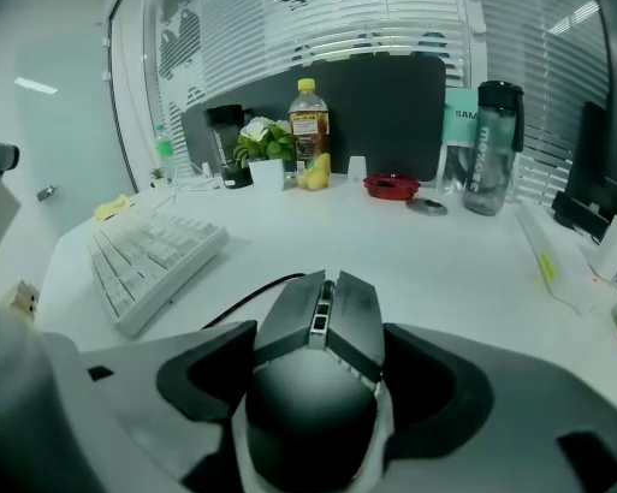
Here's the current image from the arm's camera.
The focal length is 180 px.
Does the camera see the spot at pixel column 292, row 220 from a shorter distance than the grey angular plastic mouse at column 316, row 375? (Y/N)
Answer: N
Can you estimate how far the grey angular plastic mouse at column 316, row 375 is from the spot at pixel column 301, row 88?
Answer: 37.3 centimeters
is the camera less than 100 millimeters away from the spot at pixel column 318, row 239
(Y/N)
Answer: N
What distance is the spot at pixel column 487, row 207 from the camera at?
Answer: 19.9 centimeters
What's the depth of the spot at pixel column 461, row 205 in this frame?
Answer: 24.0 centimeters
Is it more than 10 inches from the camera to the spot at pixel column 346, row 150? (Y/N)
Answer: Y
